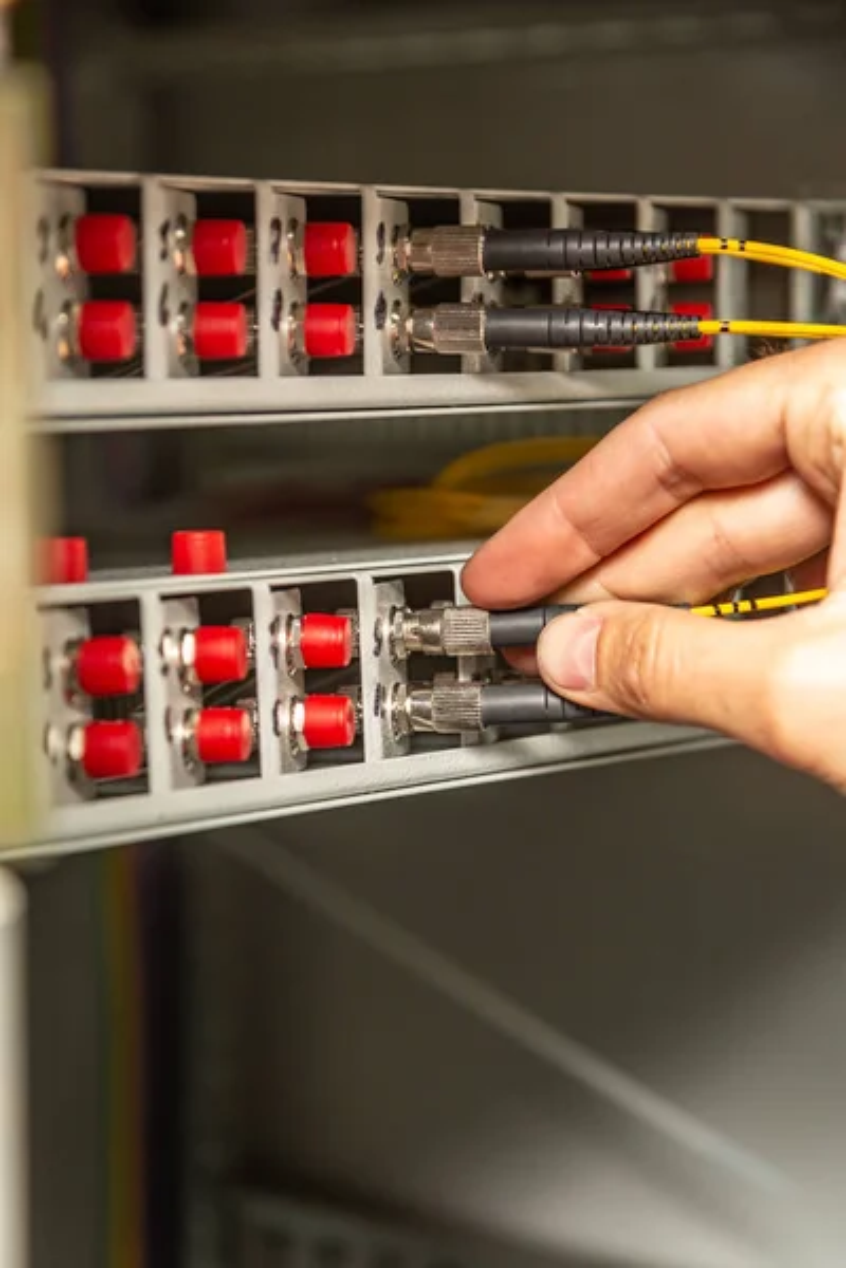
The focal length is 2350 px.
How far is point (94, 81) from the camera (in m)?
0.633
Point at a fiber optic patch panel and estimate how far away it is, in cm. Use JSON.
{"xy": [261, 692], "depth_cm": 48.2}
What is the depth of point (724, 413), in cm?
48.9
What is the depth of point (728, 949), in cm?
63.7
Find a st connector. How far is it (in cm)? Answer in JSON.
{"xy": [481, 706], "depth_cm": 49.4}
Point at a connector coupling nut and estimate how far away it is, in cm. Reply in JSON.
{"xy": [447, 630], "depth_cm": 49.8}
